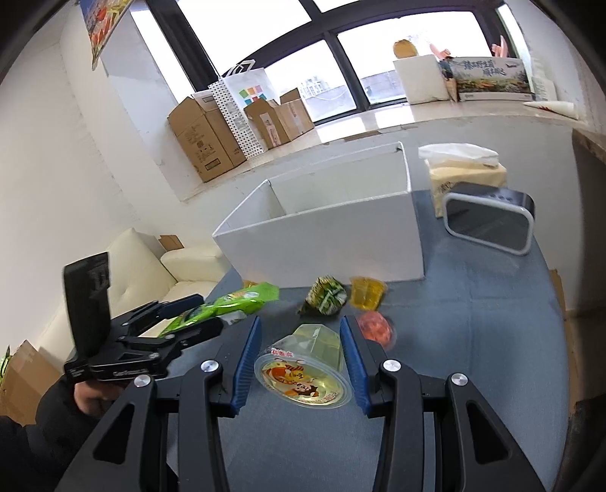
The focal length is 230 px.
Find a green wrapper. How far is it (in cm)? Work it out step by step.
Position in the image: (326, 294)
Endpoints: (309, 291), (341, 307)
Size in the image = √((341 − 309)² + (307 − 291)²) = 36 px
Actual size ≈ 4.4 cm
Distance from the camera = focal length × actual size ÷ size in the image = 230 × 4.4 ÷ 36 = 28.1 cm
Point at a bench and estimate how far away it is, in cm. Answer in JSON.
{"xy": [474, 359], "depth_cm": 15.6}
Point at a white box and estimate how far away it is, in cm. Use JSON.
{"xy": [333, 242], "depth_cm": 26.6}
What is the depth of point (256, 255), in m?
0.328
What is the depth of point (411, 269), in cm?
25.4
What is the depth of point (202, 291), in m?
1.014
